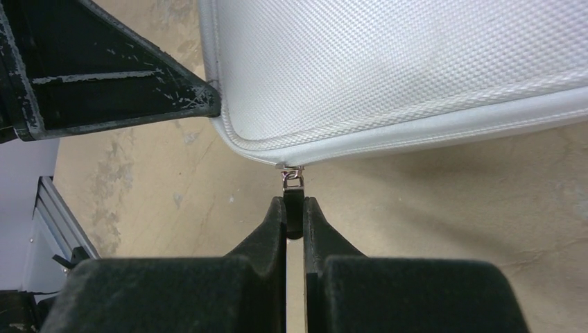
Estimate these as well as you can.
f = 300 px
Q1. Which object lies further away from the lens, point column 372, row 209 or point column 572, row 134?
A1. Farther: point column 372, row 209

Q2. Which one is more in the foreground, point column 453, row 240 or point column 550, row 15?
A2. That would be point column 550, row 15.

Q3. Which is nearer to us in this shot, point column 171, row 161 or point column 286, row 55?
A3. Point column 286, row 55, I think.

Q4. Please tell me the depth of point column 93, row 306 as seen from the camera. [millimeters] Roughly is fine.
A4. Point column 93, row 306 sits about 31 mm away.

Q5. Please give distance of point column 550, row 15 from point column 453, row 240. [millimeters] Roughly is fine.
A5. My estimate is 131 mm.

